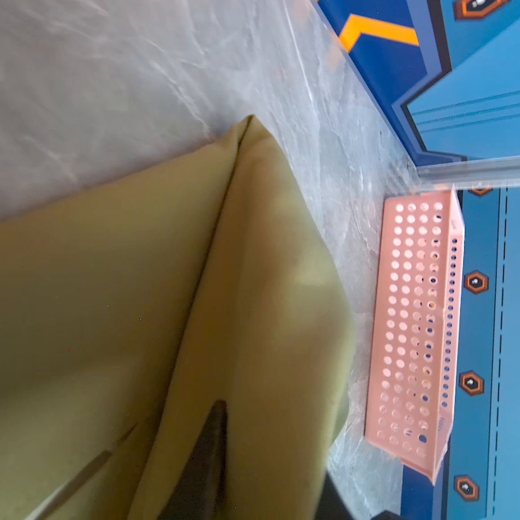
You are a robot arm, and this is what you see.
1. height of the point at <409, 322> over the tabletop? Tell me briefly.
The point at <409, 322> is 1.8 inches above the tabletop.
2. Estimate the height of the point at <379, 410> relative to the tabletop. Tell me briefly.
The point at <379, 410> is 0.7 inches above the tabletop.
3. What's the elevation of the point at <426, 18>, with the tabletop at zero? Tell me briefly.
Relative to the tabletop, the height of the point at <426, 18> is 2.5 inches.
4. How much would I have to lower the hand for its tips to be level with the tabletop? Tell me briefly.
The fingertips are 2.6 inches off the tabletop.
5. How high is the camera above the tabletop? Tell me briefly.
The lens's height over the tabletop is 4.8 inches.
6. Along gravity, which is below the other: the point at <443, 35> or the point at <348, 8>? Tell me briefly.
Of the point at <443, 35> and the point at <348, 8>, the point at <348, 8> is lower.
